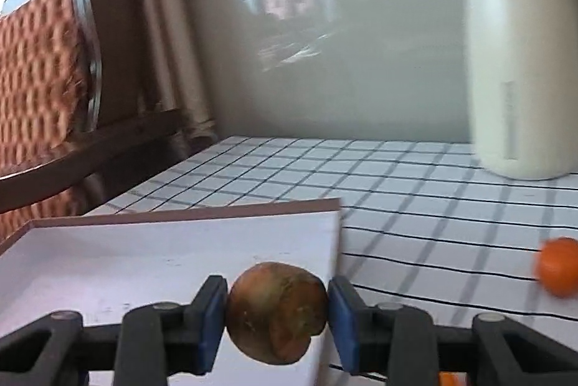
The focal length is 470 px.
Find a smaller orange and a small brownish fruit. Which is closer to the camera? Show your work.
Smaller orange: at (563, 264), depth ≈ 25.4 cm
Small brownish fruit: at (276, 303), depth ≈ 11.9 cm
Compare the depths: 11.9 < 25.4
Closer to the camera: small brownish fruit
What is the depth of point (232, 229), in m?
0.40
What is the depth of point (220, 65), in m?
0.79
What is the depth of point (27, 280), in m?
0.41
